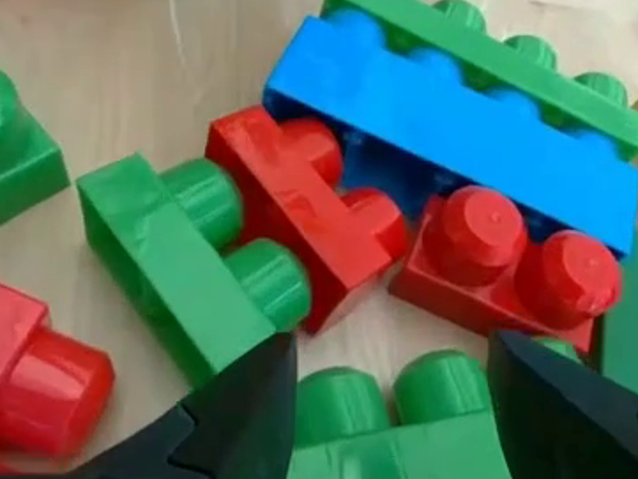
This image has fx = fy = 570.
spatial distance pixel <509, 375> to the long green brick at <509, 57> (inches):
6
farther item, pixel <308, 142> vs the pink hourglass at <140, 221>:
No pink hourglass visible
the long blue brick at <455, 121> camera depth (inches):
7
